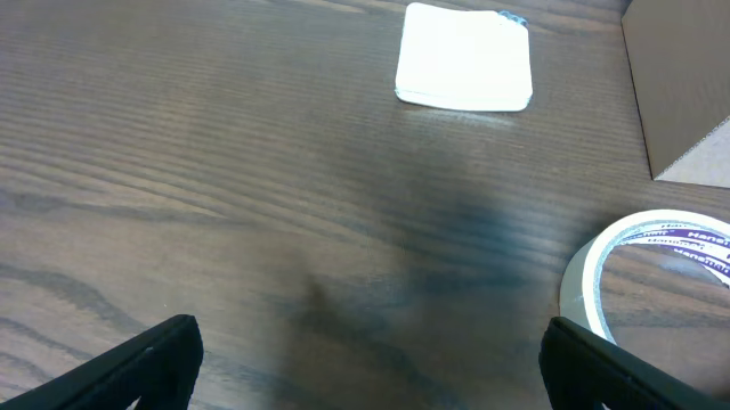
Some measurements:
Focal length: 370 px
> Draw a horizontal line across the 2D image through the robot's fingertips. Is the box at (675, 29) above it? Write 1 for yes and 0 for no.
1.
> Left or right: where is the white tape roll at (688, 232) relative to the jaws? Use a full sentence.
To bring the tool in line with the white tape roll at (688, 232), nudge it right.
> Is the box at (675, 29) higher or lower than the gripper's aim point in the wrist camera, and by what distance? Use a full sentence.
The up/down offset of the box at (675, 29) from the tool axis, in the end effector's frame, is 0.071 m up.
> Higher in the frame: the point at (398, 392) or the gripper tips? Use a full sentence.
The gripper tips are higher in the frame.
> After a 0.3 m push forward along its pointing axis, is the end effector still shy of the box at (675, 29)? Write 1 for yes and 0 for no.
0
